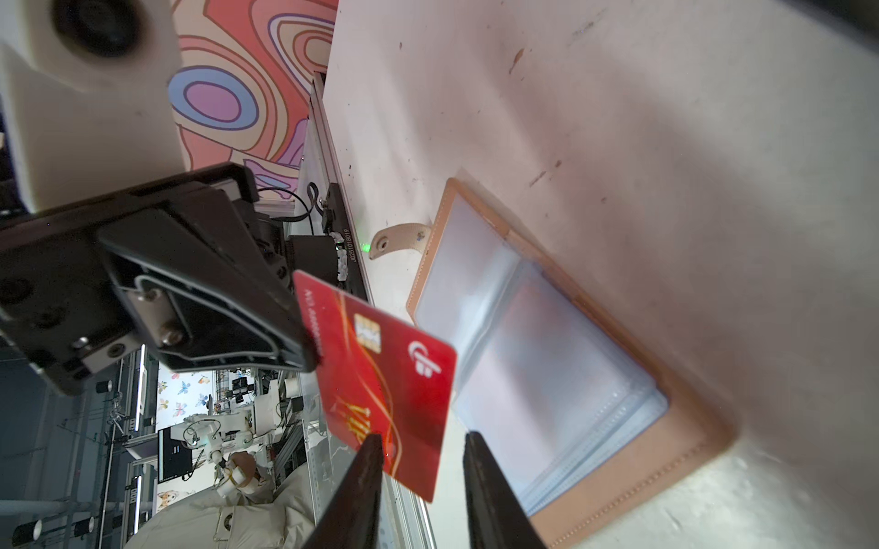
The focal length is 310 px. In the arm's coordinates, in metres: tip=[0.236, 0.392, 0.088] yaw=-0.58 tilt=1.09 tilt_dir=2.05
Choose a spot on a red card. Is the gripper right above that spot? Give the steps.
Red card: pixel (380, 375)
Going straight down, the gripper lands at: (424, 447)
Offset right in the picture ≈ -0.006 m
Offset up in the picture ≈ 0.021 m
Picture right, in the arm's axes = (cos(yaw), sin(yaw)) = (cos(-0.58), sin(-0.58)) = (0.836, -0.548)
Picture up, in the arm's axes = (-sin(yaw), cos(yaw)) = (0.548, 0.836)
Move = offset right × picture right + offset up × picture up = -0.006 × (0.836, -0.548) + 0.021 × (0.548, 0.836) = (0.006, 0.021) m
Goal = tip + move = (0.236, 0.392) + (0.006, 0.021) = (0.242, 0.413) m
Distance to move = √(0.006² + 0.021²) = 0.022 m
Lined up (within 0.02 m)? 0.022 ≥ 0.02, so no
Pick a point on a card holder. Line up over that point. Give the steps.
Card holder: pixel (704, 446)
Going straight down, the gripper lands at: (424, 447)
Offset right in the picture ≈ 0.047 m
Offset up in the picture ≈ 0.002 m
Picture right, in the arm's axes = (cos(yaw), sin(yaw)) = (cos(-0.58), sin(-0.58)) = (0.836, -0.548)
Picture up, in the arm's axes = (-sin(yaw), cos(yaw)) = (0.548, 0.836)
Move = offset right × picture right + offset up × picture up = 0.047 × (0.836, -0.548) + 0.002 × (0.548, 0.836) = (0.040, -0.024) m
Goal = tip + move = (0.236, 0.392) + (0.040, -0.024) = (0.276, 0.368) m
Distance to move = √(0.040² + (-0.024)²) = 0.047 m
Lined up before moving (within 0.02 m)? 0.047 ≥ 0.02, so no
